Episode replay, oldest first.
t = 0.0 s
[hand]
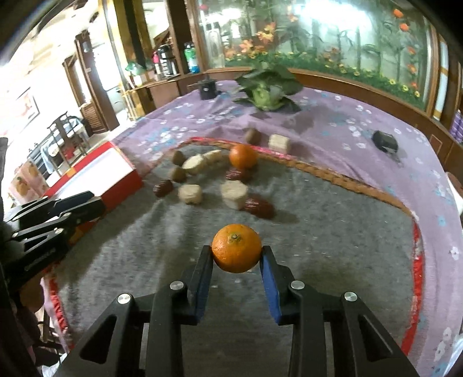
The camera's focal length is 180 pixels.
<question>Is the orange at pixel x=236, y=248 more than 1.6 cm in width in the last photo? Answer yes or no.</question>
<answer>Yes.</answer>
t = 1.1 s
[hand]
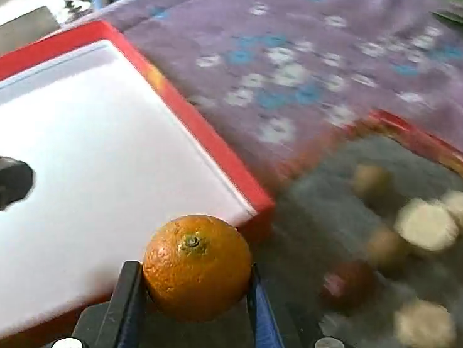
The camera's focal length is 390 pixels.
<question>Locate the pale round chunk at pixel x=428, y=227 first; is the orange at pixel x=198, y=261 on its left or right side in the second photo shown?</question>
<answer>left</answer>
